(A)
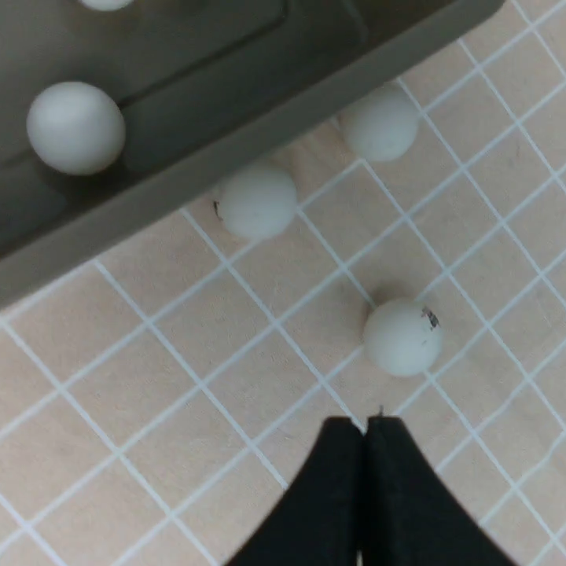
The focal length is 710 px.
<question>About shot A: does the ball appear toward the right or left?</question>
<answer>left</answer>
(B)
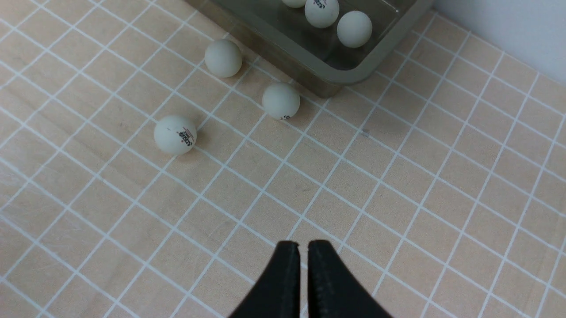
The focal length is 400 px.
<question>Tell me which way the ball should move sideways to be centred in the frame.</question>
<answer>right</answer>
